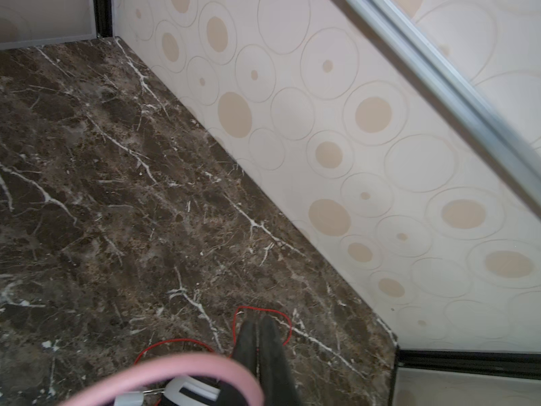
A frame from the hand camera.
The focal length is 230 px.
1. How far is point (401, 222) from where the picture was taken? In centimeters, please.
48.5
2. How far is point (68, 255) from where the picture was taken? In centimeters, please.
35.5
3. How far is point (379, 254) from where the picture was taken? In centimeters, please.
55.5
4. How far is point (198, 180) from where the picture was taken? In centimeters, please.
54.1
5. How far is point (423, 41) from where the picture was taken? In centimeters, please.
30.6
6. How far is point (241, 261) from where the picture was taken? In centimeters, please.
50.9
